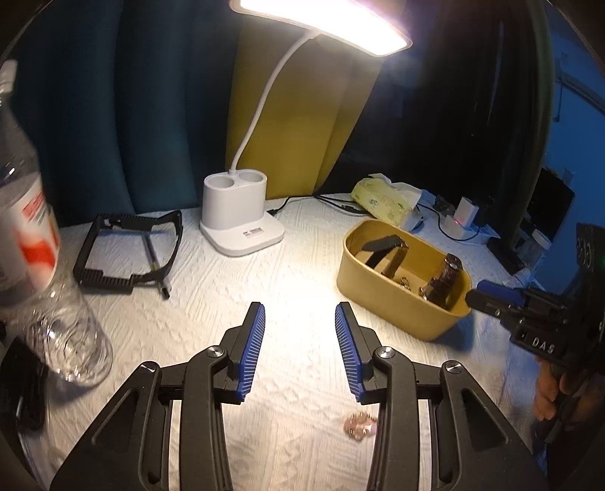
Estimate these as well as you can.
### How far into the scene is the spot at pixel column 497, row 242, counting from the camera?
Roughly 42.1 centimetres.

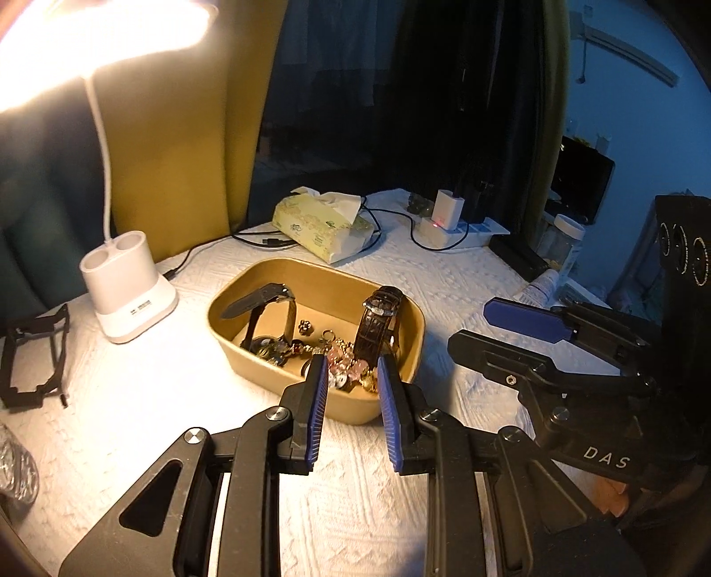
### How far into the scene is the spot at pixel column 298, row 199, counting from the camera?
Roughly 36.6 centimetres.

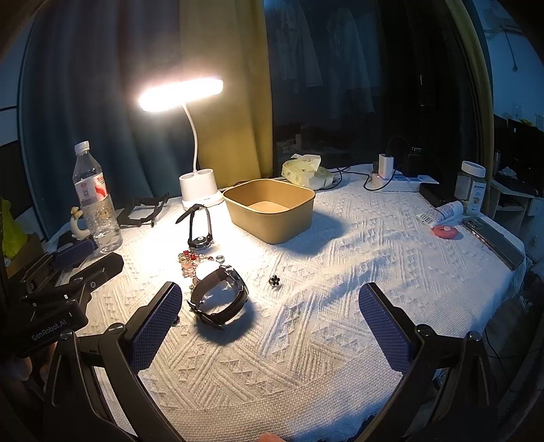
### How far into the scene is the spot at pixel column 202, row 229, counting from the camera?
Roughly 38.7 centimetres.

